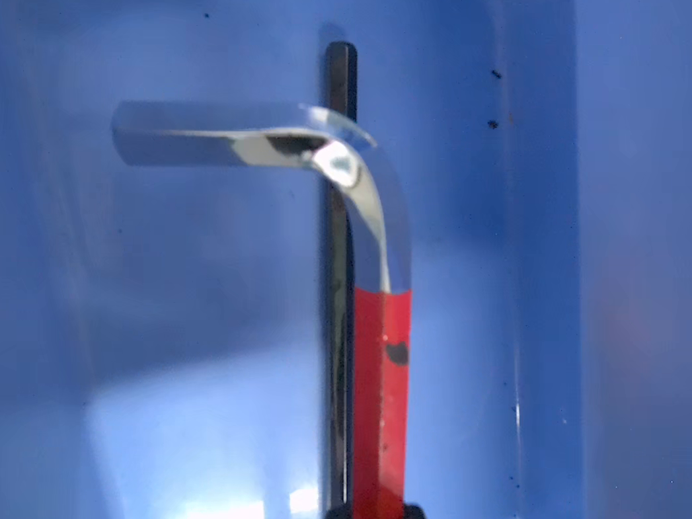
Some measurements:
Prompt: From this vantage point, how far off is pixel <51, 156>?
Response: Around 4.4 inches

Prompt: Let me know the depth of pixel <422, 196>.
Response: Around 5.6 inches

Prompt: checking depth order, pixel <685, 448> or pixel <487, 149> nearer the camera?
Response: Pixel <685, 448>

